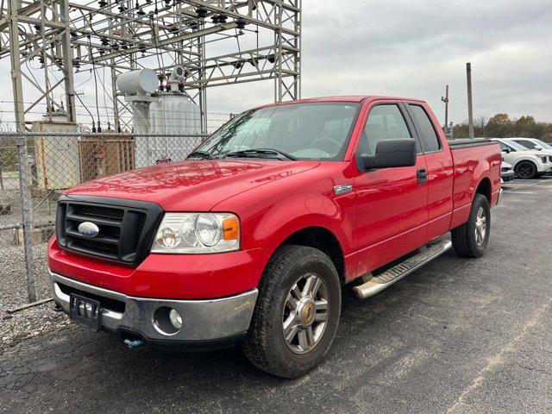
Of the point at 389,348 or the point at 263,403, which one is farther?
the point at 389,348

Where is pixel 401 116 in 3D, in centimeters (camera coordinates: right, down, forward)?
(122, -88, 425)

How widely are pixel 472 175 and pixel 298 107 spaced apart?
2.50 m

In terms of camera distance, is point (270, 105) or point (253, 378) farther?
point (270, 105)

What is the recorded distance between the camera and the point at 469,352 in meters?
3.12

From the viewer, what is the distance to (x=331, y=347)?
10.6 ft

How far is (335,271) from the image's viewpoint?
9.92 ft

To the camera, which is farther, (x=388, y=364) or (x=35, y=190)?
(x=35, y=190)

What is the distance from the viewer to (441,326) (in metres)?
3.57

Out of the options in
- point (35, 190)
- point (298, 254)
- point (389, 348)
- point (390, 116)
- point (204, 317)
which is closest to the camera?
point (204, 317)

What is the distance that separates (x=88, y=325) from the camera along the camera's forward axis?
2.61m

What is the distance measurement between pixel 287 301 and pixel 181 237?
802 millimetres

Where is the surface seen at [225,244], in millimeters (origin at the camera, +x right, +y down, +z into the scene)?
(-272, 202, 2357)

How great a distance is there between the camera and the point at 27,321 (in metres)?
3.83

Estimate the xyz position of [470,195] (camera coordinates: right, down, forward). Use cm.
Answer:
(230, -14, 518)

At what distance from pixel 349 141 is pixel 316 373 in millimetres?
1692

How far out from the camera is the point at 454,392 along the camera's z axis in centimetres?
264

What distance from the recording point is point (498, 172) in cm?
605

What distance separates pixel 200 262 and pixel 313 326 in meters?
1.08

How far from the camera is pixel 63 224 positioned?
9.74ft

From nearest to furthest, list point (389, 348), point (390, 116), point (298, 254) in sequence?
point (298, 254) → point (389, 348) → point (390, 116)

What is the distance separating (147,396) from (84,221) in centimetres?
114

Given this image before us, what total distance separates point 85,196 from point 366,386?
7.02 feet
